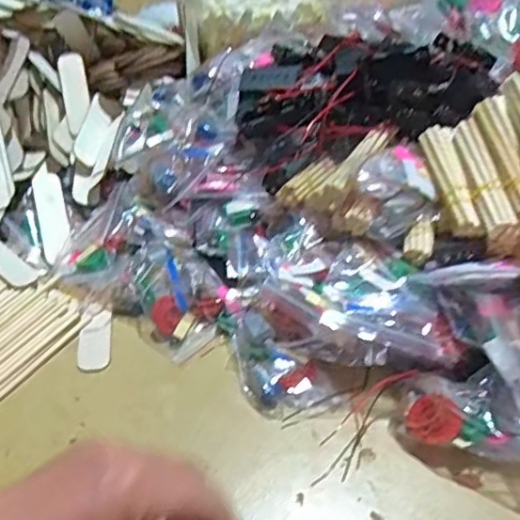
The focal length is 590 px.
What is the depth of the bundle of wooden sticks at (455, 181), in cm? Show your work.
Opposite edges: (433, 127), (468, 237)
True size ≈ 8.6 cm
Size in the image = √((468 - 433)² + (237 - 127)²) = 115 px
Distance = focal length · true size / size in the image = 590 · 8.6 / 115 = 44.1 cm
